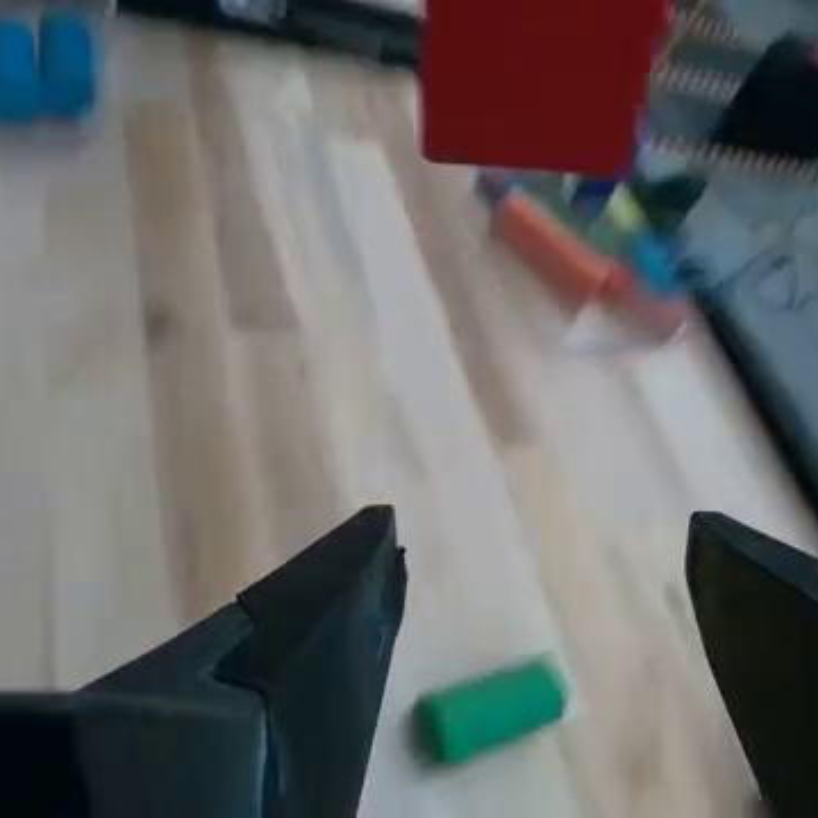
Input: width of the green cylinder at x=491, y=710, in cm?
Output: My estimate is 3.0 cm.
